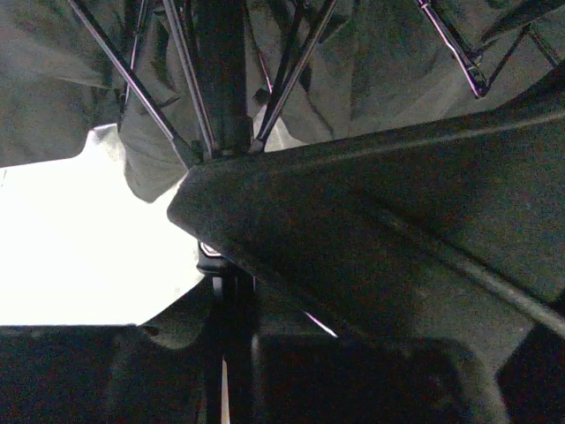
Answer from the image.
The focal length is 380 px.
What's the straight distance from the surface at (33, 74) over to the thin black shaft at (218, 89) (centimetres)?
30.7cm.
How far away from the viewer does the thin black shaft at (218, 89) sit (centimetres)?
9.2cm.
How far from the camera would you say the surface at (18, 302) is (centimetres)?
37.6cm.
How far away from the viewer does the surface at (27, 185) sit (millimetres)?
416mm.
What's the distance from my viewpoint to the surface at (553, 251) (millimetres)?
68mm.
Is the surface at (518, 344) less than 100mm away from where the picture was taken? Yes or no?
Yes.
